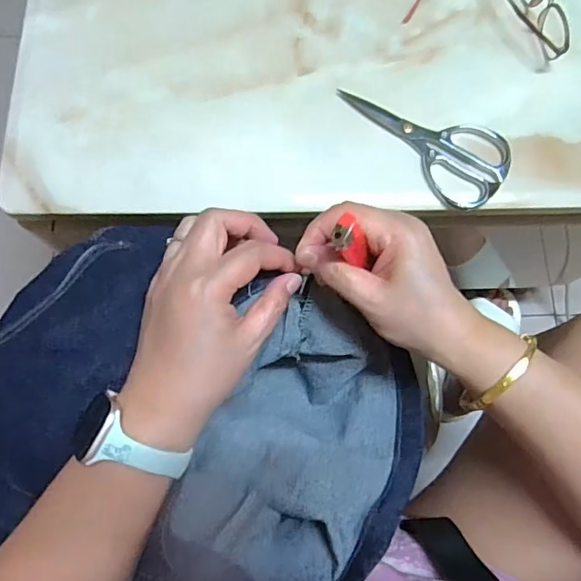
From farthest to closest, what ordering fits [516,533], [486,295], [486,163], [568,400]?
[486,295] > [486,163] > [516,533] > [568,400]

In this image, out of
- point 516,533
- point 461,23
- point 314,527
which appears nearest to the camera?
point 314,527

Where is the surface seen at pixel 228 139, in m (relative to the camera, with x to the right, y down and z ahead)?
(-0.061, -0.149, 0.500)

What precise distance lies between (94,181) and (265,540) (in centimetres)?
35.1

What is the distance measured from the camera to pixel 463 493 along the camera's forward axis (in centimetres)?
43.5

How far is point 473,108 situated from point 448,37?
87 millimetres

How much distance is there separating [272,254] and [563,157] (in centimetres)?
35.4

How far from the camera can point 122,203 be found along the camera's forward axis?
484mm

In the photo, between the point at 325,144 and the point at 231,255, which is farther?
the point at 325,144

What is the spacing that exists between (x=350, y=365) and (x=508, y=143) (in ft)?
0.913

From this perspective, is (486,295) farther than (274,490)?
Yes

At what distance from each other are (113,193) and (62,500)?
28.2 centimetres

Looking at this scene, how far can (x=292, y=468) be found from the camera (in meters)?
0.339

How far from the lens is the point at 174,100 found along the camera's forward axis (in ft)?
1.668

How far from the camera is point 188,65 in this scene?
516 mm

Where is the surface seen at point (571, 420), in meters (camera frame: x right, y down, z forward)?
(0.175, 0.081, 0.307)

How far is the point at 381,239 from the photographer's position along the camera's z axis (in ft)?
1.032

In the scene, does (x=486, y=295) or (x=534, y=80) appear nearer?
(x=534, y=80)

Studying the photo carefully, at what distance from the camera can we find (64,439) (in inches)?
13.61

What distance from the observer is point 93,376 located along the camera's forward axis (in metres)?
0.347

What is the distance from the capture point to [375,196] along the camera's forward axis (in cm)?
49.7

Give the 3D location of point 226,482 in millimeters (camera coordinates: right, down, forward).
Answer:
(-43, 129, 346)

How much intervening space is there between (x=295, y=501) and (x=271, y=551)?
0.122ft
